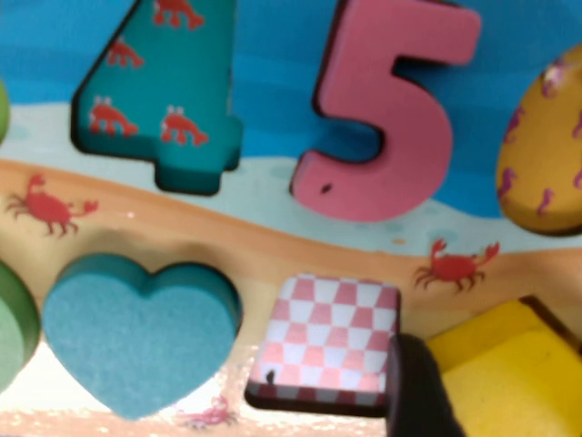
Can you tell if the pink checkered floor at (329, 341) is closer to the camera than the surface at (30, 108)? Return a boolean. False
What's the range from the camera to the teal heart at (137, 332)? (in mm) 108
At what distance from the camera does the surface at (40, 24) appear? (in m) 0.093
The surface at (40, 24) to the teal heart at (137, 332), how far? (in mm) 58
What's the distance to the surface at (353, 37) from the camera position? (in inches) 3.6
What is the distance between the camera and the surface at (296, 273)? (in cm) 11.3
